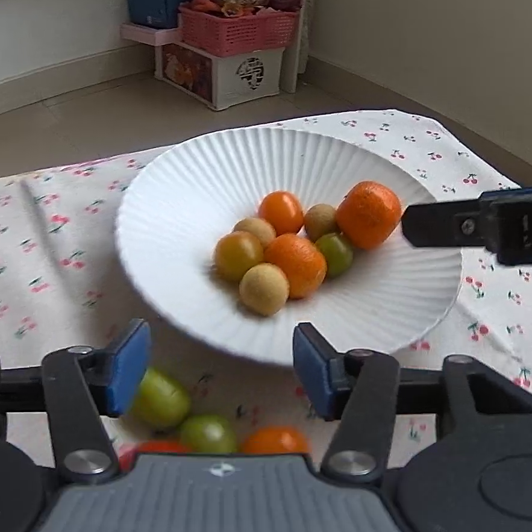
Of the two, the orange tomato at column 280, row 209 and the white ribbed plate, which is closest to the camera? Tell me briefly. Should be the white ribbed plate.
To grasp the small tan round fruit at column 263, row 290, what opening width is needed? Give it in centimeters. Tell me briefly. About 2.6 cm.
